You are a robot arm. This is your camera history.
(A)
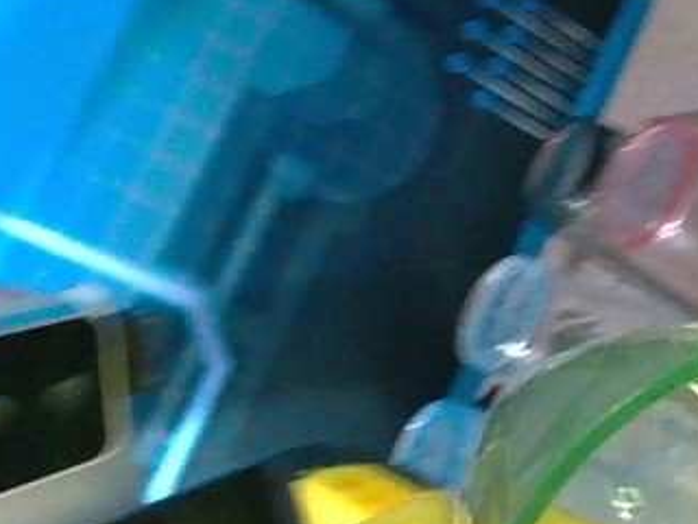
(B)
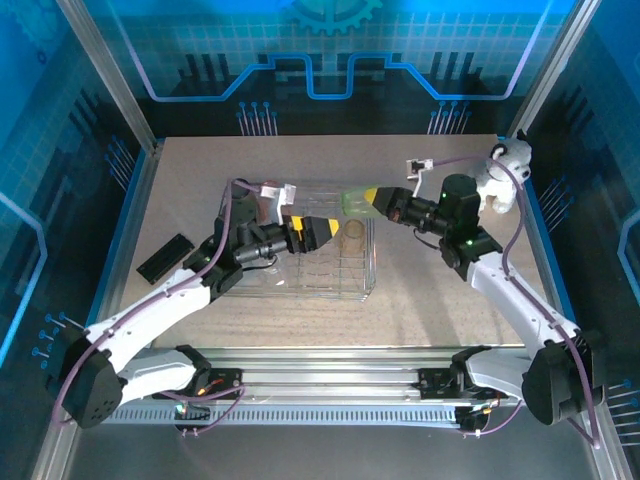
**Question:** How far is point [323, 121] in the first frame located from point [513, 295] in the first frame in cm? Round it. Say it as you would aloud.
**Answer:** forty-one centimetres

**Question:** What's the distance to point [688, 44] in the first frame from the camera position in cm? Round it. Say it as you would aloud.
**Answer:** sixty-nine centimetres

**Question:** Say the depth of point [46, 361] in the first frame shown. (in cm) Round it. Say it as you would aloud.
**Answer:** twenty-two centimetres

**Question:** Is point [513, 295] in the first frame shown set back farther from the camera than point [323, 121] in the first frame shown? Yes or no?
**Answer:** no

